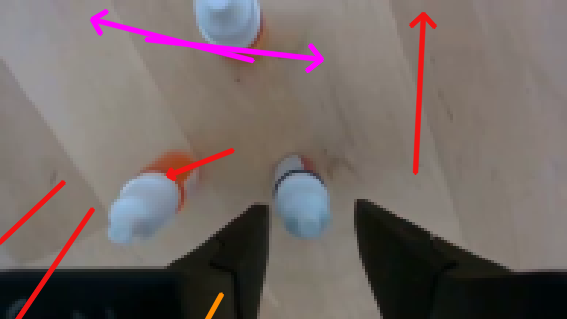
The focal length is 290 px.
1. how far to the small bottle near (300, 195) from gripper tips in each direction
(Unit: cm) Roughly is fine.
1 cm left, then 2 cm up, then 2 cm back
